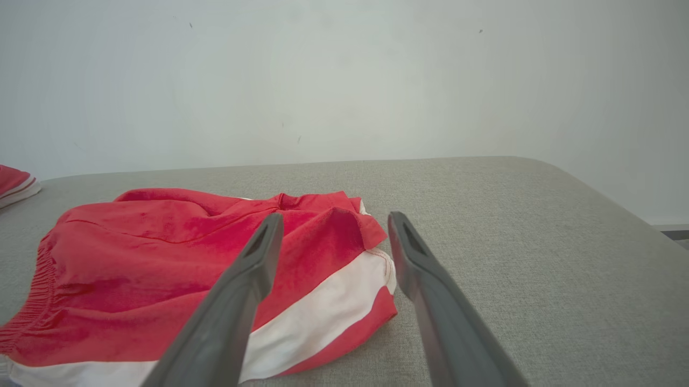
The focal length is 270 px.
Input: Order pixel (534, 332) and the shorts at (151, 252) by distance to the camera: which is closest?
Output: pixel (534, 332)
Input: Who is nearer to the camera, pixel (521, 171) or pixel (321, 79)?
Output: pixel (521, 171)
Input: Pixel (563, 59) vs pixel (550, 209): is the first one nearer the camera? Yes or no?
Output: No
Input: How much distance separates the camera from pixel (119, 283)? I need it in centimetres. Roughly is fine. Number only.
Output: 20
